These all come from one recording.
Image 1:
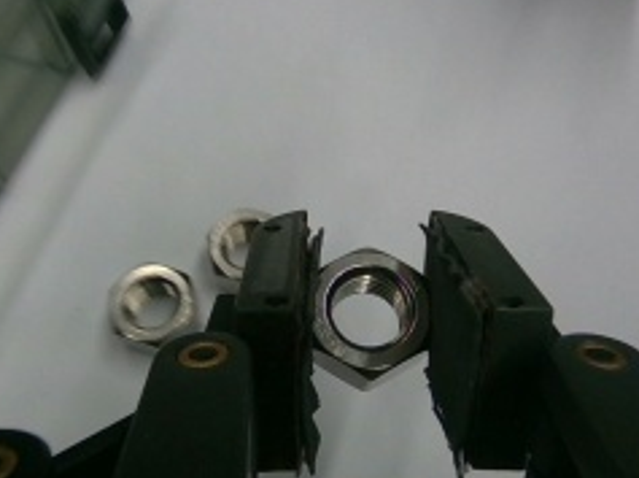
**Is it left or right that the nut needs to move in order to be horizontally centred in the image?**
right

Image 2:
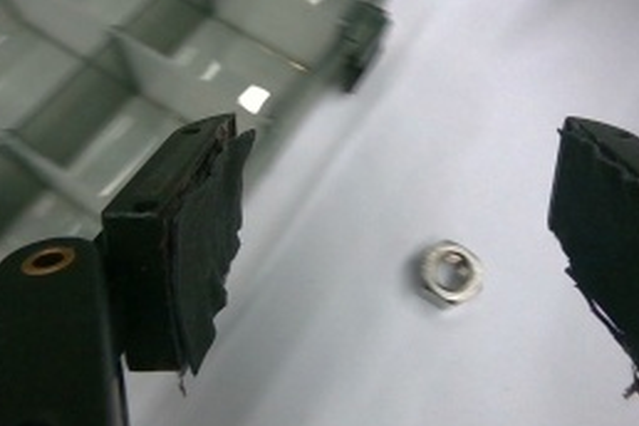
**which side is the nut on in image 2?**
right

